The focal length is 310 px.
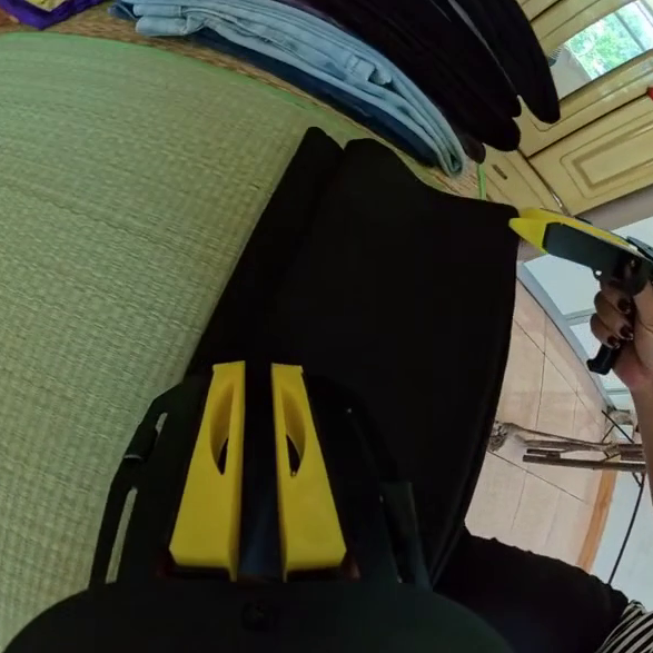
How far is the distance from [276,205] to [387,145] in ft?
0.54

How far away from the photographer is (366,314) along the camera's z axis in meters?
0.24

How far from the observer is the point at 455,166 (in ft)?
1.06

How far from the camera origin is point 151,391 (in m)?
0.16

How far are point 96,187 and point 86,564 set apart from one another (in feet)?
0.81

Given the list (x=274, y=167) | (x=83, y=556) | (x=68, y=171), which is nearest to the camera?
(x=83, y=556)

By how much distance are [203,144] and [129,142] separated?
5.5cm

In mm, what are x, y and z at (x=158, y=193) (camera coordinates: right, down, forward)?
(-108, -95, 184)

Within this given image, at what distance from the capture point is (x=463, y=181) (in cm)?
34.8

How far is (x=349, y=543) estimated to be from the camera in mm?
59

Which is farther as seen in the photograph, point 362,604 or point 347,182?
point 347,182

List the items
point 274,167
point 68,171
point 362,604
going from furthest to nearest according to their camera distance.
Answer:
point 274,167
point 68,171
point 362,604

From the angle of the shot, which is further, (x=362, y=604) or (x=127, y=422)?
(x=127, y=422)

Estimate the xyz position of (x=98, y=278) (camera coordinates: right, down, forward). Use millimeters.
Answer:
(-133, -34, 154)

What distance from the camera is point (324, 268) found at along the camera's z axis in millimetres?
232

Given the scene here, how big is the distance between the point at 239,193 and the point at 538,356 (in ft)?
5.82

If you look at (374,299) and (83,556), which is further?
(374,299)

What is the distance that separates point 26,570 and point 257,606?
0.647 feet

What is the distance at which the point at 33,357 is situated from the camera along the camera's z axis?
0.13m

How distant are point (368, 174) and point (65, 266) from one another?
253 millimetres

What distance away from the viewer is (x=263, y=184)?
0.731 ft

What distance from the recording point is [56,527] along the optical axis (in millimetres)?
108

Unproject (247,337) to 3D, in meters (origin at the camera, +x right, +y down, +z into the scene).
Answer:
(-0.049, 0.006, 0.192)
